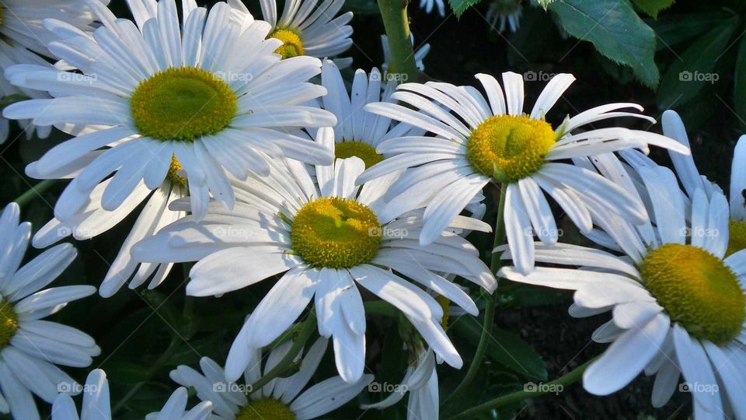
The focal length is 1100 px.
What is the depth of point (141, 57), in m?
0.28
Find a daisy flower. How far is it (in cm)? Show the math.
Position in the image: (322, 259)
Opposite edges: (138, 243), (496, 284)
Size in the image = √((496 - 138)² + (284 - 243)²) = 360 px
Physical size ≈ 8.7 cm
Depth = focal length · physical size / size in the image = 1100 · 8.7 / 360 = 26.6 cm
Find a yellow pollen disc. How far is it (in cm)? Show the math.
Position in the image: (183, 104)
Opposite edges: (130, 108), (235, 101)
Size in the image = √((235 - 130)² + (108 - 101)²) = 105 px
Physical size ≈ 2.6 cm
Depth = focal length · physical size / size in the image = 1100 · 2.6 / 105 = 27.2 cm
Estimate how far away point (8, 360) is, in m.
0.30
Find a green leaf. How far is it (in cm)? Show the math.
Position in the image: (505, 348)
Opposite edges: (458, 320), (546, 373)
Size in the image = √((546 - 458)² + (373 - 320)²) = 103 px
Physical size ≈ 3.3 cm
Depth = focal length · physical size / size in the image = 1100 · 3.3 / 103 = 35.2 cm
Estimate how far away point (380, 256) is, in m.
0.28
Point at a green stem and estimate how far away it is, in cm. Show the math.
Position in the image: (487, 303)
Opposite edges: (444, 406), (506, 185)
Size in the image = √((506 - 444)² + (406 - 185)²) = 230 px
Physical size ≈ 5.9 cm
Depth = focal length · physical size / size in the image = 1100 · 5.9 / 230 = 28.2 cm
